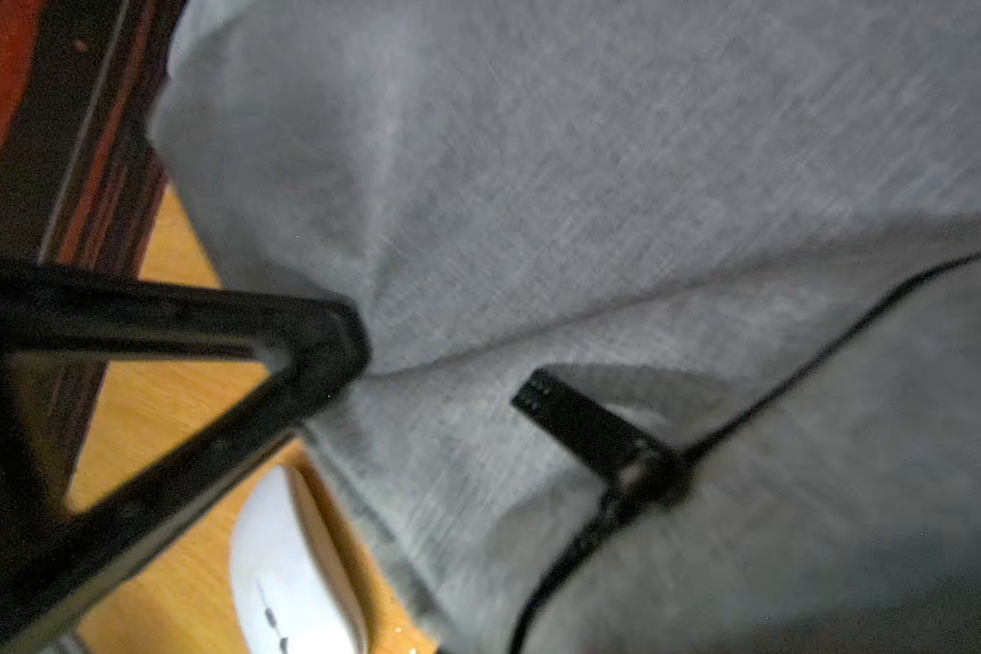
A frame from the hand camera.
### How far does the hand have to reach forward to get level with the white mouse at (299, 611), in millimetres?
68

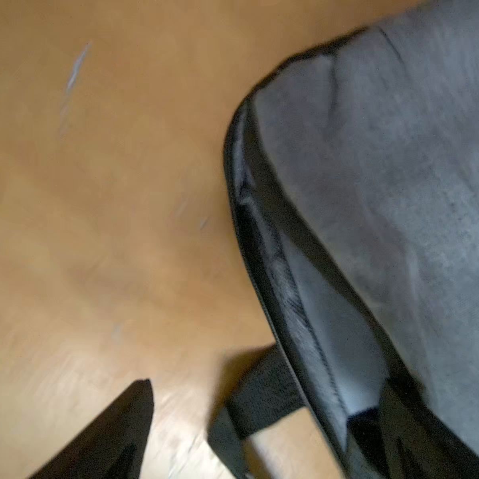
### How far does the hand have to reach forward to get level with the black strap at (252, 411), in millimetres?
20

